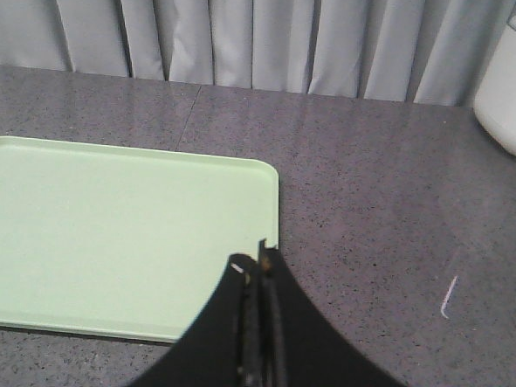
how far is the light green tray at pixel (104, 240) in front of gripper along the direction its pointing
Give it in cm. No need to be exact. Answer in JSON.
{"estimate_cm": 27}
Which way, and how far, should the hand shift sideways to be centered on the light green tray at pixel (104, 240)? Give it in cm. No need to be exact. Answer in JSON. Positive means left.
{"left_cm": 15}
